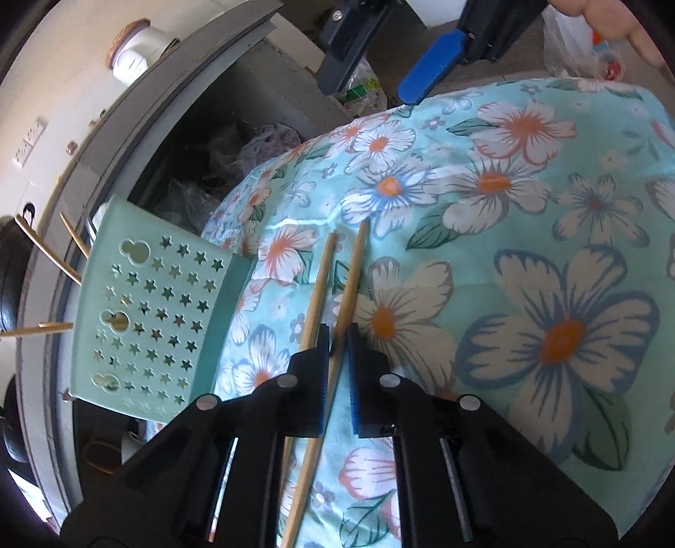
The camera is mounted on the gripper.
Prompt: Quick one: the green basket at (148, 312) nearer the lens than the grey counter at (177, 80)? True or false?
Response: true

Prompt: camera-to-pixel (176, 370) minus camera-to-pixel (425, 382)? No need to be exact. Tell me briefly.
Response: I'd say 9 cm.

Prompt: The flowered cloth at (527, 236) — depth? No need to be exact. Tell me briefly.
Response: Close to 8 cm.

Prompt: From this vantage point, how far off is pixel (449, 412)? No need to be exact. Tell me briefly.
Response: Maybe 6 cm.

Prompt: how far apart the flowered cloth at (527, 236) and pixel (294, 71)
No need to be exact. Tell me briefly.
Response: Around 66 cm.

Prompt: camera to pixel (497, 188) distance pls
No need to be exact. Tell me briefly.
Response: Pixel (497, 188) sits about 10 cm away.

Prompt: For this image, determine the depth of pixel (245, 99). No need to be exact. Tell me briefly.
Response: The camera is 51 cm from pixel (245, 99).

